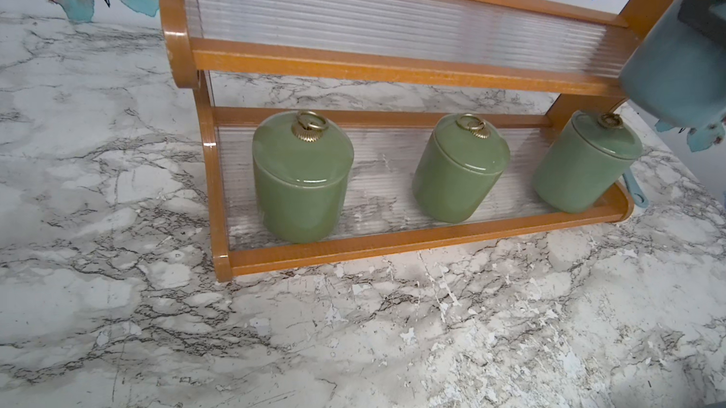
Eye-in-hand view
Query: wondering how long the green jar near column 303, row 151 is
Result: Roughly 96 mm.
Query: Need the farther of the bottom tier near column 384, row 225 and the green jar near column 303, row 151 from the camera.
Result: The bottom tier is farther.
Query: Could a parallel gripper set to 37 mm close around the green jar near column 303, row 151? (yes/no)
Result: no
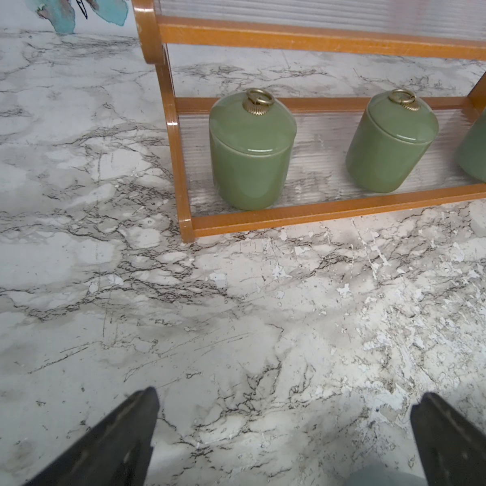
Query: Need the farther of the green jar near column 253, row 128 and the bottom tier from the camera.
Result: The bottom tier is farther.
